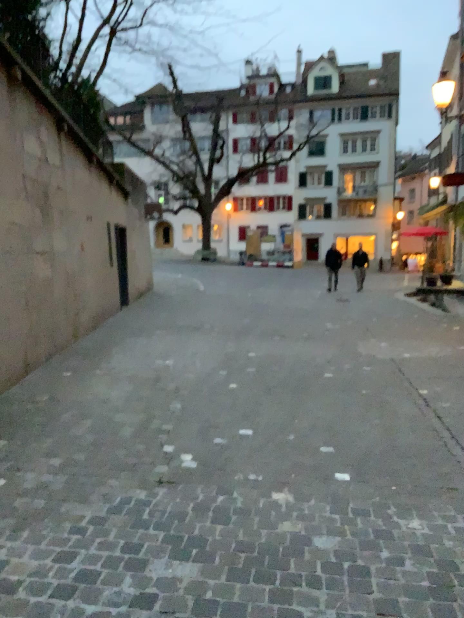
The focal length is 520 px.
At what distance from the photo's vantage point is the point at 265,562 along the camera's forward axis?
88.3 inches

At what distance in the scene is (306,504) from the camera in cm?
274

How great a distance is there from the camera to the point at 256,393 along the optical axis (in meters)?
4.73

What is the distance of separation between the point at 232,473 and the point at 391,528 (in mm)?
971

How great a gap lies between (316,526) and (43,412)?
242 centimetres

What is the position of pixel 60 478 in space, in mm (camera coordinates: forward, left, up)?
(2959, 977, -1008)

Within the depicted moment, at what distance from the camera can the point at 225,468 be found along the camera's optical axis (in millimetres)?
3162

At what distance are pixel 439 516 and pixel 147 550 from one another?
4.90 ft

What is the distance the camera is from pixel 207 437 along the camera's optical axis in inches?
144

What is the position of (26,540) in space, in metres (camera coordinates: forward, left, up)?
(2.34, 0.93, -1.08)

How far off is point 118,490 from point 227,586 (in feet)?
3.16

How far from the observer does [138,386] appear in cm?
481

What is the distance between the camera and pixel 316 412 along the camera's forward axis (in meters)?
4.25

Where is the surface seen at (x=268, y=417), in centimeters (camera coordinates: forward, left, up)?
(411, -30, -92)

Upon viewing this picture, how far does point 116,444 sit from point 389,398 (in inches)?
98.8

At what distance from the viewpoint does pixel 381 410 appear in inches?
171

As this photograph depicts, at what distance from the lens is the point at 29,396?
175 inches
